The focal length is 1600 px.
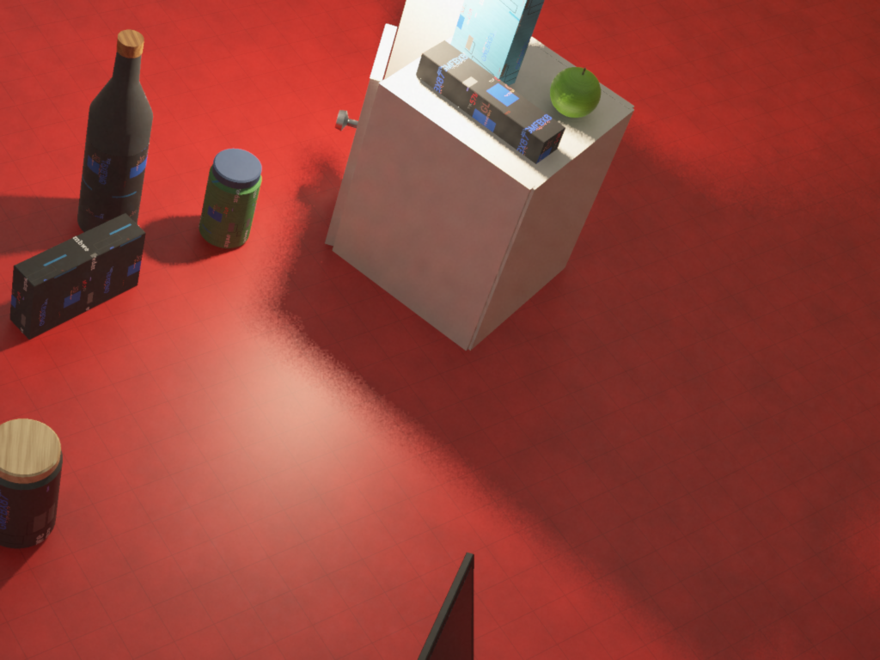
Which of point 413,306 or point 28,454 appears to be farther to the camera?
point 413,306

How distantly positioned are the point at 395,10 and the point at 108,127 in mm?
729

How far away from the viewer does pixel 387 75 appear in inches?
86.60

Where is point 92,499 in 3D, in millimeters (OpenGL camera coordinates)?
(-386, -188, -1775)

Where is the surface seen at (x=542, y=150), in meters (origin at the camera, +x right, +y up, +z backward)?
(0.120, 0.209, -1.866)

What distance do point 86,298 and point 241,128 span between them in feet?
1.36

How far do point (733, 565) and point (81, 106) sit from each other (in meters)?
1.06

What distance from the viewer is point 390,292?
6.857 feet

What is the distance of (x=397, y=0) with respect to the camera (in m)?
2.51

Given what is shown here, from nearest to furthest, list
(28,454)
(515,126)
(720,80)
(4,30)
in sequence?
1. (28,454)
2. (515,126)
3. (4,30)
4. (720,80)

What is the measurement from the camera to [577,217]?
2.09 metres

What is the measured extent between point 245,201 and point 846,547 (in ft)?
2.85

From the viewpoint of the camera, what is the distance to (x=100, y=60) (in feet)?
7.39

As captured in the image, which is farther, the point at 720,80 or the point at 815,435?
the point at 720,80

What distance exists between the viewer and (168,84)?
2253 millimetres

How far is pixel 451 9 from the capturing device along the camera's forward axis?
2081 mm

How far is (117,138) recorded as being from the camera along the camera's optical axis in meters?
1.90
